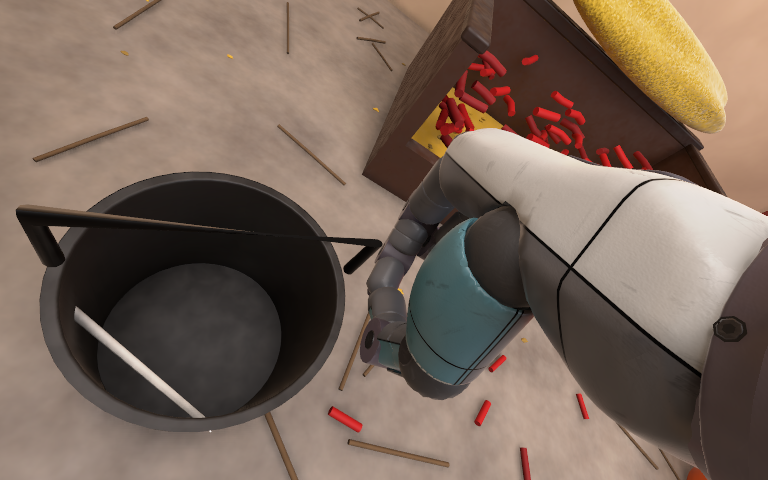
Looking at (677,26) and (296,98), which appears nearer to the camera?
(296,98)

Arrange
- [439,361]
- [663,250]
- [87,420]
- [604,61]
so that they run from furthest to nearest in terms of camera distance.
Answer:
[604,61]
[87,420]
[439,361]
[663,250]

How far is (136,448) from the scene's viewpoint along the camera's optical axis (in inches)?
20.95

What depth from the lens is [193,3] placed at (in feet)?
3.503

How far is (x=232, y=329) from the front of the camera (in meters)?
0.671

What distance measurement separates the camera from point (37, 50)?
0.749m

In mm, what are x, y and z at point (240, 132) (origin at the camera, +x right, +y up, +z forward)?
(-389, 291, 923)

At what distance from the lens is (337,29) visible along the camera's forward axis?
1.433 m

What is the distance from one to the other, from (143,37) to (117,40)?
6.6 cm

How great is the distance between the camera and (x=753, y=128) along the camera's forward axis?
6.219 feet

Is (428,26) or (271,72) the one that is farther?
(428,26)

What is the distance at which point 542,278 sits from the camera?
0.079m

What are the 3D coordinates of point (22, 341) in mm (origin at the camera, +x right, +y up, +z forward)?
(-556, -156, 524)

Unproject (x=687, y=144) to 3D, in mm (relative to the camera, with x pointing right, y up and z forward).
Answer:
(1339, 421, 1503)

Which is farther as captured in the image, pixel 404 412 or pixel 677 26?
pixel 677 26

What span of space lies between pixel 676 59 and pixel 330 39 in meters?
1.282

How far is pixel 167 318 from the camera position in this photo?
2.050 feet

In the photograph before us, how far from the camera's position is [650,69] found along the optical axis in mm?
1232

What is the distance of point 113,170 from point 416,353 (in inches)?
33.23

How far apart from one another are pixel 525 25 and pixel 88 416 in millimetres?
1688

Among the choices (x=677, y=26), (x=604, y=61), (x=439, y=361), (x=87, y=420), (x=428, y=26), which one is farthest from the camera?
(x=428, y=26)

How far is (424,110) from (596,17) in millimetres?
783

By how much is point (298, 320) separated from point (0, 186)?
0.574 m
